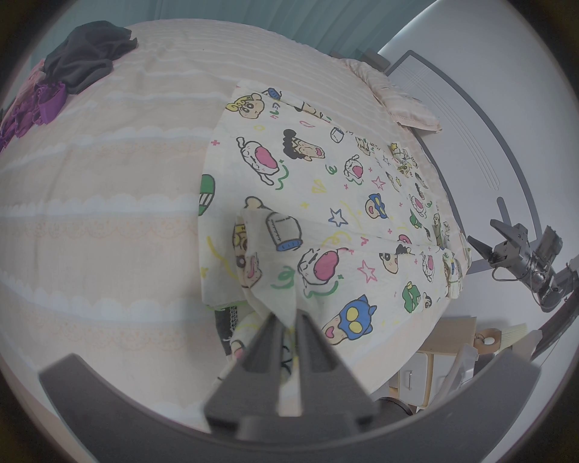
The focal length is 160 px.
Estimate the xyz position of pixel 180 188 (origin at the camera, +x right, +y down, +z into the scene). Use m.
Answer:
(-0.085, -0.034, 0.106)

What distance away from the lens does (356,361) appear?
121mm

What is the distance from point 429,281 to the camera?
7.78 inches

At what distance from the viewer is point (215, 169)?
12.1 cm

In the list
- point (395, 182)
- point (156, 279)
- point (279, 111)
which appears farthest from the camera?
point (395, 182)

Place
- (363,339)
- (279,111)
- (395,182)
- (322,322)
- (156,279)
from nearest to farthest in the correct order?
1. (156,279)
2. (322,322)
3. (363,339)
4. (279,111)
5. (395,182)

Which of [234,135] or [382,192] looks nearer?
[234,135]

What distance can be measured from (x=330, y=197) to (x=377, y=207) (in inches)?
3.38

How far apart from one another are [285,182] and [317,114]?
0.14 m

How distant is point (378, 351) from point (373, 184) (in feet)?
0.75

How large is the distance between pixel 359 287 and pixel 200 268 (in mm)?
129

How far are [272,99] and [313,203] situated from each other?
0.494 ft

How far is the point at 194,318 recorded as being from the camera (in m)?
0.09

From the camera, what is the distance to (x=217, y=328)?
9.0 cm

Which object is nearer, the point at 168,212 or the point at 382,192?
the point at 168,212

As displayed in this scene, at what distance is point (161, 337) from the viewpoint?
0.07 metres

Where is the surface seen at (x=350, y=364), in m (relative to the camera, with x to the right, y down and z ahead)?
(0.061, 0.130, 0.118)

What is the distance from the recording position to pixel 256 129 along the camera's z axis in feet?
0.50

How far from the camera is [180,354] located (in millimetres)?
73

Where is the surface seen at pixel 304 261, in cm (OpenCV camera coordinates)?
(1.3, 2.3, 11.9)

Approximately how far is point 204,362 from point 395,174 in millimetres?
411

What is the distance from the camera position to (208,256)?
9.9 centimetres

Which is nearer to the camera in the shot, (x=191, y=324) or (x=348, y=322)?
(x=191, y=324)
